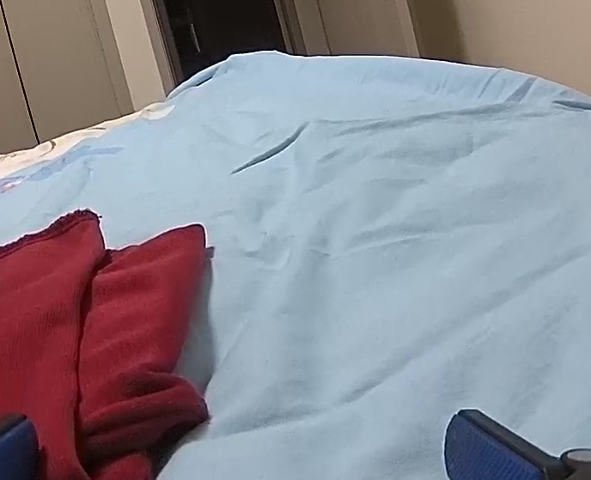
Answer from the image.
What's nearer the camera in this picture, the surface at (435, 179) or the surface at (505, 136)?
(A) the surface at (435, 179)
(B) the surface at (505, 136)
A

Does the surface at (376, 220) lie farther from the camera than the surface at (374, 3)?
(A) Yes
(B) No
B

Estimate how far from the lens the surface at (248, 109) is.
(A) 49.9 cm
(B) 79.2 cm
B

